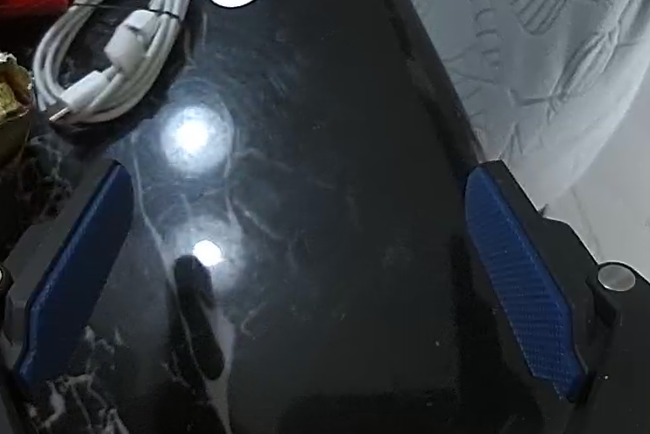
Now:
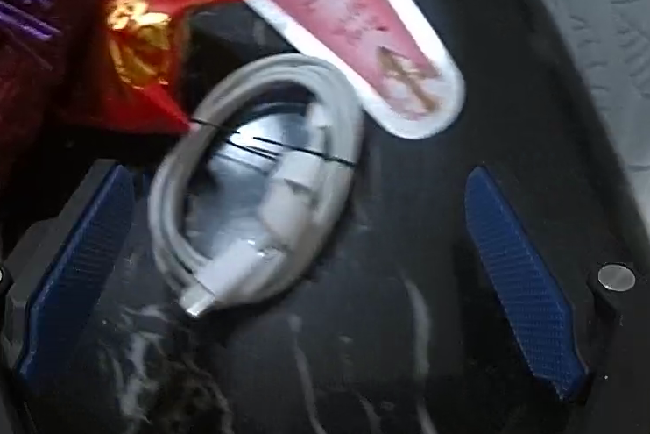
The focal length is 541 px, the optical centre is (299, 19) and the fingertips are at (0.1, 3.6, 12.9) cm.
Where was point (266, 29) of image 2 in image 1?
out of view
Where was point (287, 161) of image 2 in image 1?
[131, 15]
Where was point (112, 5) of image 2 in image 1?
out of view
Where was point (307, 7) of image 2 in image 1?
out of view
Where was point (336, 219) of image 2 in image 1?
[166, 57]
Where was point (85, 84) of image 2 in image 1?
out of view
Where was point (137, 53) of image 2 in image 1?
out of view
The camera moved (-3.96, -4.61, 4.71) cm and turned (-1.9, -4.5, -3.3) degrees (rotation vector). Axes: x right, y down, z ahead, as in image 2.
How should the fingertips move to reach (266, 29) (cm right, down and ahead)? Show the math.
In image 1: out of view, so can't triangulate
Depth ~ 18.4 cm
Right of the camera = (x - centre x) * depth / focal length = (266 - 299) * 18.4 / 541 = -1.1 cm
Down from the camera = (y - centre y) * depth / focal length = (29 - 19) * 18.4 / 541 = 0.3 cm
From the fingertips = (right, down, depth) - fingertips = (-1.1, 0.3, 18.4) - (0.1, 3.6, 12.9) = (-1.2, -3.3, 5.5) cm
Between the fingers? no
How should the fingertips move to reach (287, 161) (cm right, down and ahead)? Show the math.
In image 1: (131, 15)
Lens distortion: small
Corrected for the turn = (131, 15) rotated by (1.9, 4.5, 3.3) degrees = (177, -11)
Parallax in y = -11 - 161 = -172 px
Pixels from centre = -11 - 19 = -30 px
Depth = (focal length * move down - pixels from centre * move ahead) / parallax = (541 * (-4.61) - (-30) * 4.71) / (-172) = (-2494.01 - (-141.3)) / (-172) = -2352.71 / (-172) = 13.7 cm
Right of the camera = (x - centre x) * depth / focal length = (287 - 299) * 13.7 / 541 = -0.3 cm
Down from the camera = (y - centre y) * depth / focal length = (161 - 19) * 13.7 / 541 = 3.6 cm
From the fingertips = (right, down, depth) - fingertips = (-0.3, 3.6, 13.7) - (0.1, 3.6, 12.9) = (-0.4, 0.0, 0.8) cm
Between the fingers? maybe
